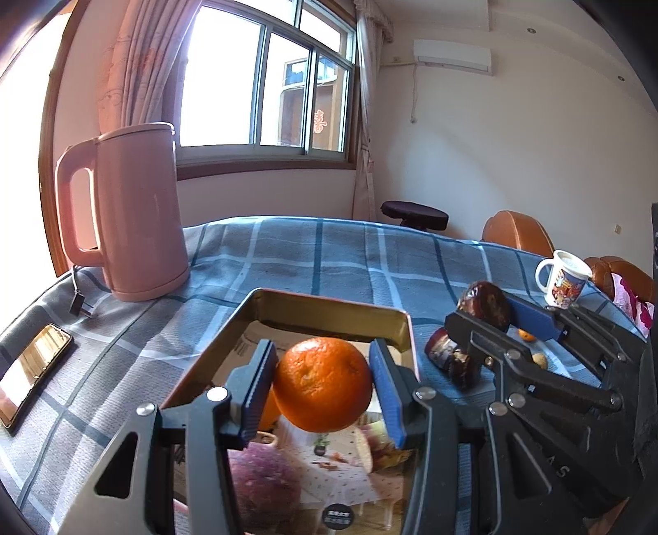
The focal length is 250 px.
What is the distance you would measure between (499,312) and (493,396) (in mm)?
121

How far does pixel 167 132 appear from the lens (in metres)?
0.24

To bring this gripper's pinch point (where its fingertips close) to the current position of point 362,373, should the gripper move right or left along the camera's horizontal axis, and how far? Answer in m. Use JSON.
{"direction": "right", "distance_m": 0.018}

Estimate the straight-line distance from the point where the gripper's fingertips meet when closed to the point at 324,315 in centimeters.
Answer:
11.1

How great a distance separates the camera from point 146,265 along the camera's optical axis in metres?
0.27

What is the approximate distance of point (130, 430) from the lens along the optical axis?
0.05m

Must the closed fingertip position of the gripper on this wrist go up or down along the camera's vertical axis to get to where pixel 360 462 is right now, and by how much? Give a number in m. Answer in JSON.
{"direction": "down", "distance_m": 0.085}

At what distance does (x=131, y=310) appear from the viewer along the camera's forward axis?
0.825 ft

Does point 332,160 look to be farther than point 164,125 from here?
Yes

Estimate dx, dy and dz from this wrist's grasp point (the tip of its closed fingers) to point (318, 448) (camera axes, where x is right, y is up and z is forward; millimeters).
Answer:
(-2, -79, 13)

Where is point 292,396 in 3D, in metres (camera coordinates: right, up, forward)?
(-0.012, -0.048, 0.097)

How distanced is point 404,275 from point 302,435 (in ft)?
0.91

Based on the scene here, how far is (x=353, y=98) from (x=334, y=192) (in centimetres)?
97.0

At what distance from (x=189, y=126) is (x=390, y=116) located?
201.5 centimetres

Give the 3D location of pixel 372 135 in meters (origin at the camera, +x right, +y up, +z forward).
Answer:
(0.527, 1.522, 2.264)

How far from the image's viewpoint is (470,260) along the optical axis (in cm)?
39.8

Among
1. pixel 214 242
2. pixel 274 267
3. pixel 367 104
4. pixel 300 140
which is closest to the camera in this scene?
pixel 274 267

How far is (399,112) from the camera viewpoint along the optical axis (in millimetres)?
2039

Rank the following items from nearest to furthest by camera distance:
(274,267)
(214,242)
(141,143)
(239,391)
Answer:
(239,391) < (141,143) < (274,267) < (214,242)

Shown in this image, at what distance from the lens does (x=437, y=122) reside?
1.90m

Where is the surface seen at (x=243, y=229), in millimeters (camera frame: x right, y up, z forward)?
(-130, 86, 398)

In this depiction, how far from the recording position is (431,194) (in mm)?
2234

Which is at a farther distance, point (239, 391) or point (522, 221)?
point (522, 221)

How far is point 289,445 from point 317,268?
25.2 cm

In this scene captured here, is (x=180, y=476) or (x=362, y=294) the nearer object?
(x=180, y=476)

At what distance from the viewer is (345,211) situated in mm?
2318

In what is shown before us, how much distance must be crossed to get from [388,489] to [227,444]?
0.394ft
